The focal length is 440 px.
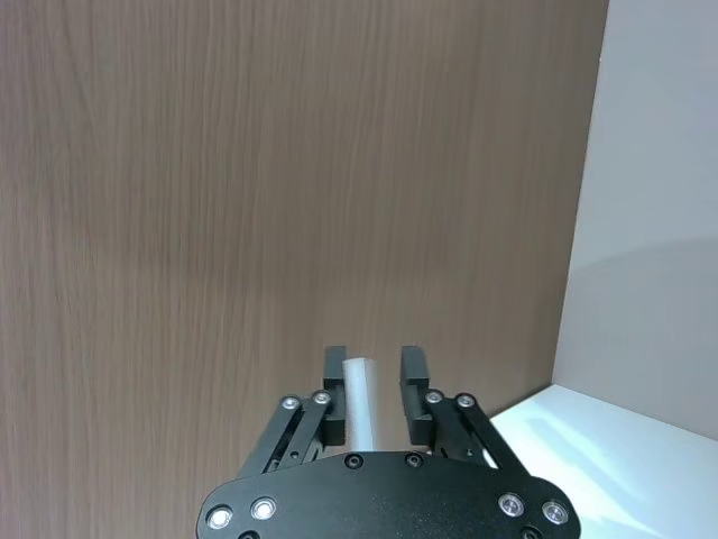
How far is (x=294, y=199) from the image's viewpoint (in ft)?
1.021

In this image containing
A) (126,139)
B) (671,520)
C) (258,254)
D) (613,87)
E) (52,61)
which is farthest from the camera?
(613,87)

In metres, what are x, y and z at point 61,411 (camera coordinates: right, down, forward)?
(-0.157, 0.074, 0.231)

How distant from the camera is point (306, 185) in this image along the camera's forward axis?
316mm

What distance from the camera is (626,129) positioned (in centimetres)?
60.3

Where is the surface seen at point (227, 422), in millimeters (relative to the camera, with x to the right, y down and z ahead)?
(-90, 104, 304)

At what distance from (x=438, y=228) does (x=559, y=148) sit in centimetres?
27.1

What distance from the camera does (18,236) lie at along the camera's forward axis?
0.675ft

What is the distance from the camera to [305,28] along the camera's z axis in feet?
0.958

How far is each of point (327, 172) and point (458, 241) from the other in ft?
0.621

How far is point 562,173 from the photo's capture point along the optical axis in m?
0.604

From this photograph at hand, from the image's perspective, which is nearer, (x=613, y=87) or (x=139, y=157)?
(x=139, y=157)

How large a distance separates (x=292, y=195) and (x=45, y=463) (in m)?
0.210

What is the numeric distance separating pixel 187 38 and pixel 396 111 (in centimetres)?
17.4

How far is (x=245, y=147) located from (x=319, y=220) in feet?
0.256

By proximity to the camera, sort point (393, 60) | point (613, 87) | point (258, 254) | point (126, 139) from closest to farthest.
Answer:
point (126, 139)
point (258, 254)
point (393, 60)
point (613, 87)

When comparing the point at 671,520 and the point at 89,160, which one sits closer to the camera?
the point at 89,160

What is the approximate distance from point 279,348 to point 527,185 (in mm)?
379

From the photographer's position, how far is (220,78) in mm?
259

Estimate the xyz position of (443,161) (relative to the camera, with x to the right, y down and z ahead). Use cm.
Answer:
(8.1, -10.5, 41.8)

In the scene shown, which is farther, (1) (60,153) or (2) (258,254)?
(2) (258,254)

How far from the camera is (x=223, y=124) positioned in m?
0.266

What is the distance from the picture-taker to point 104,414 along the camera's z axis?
247mm
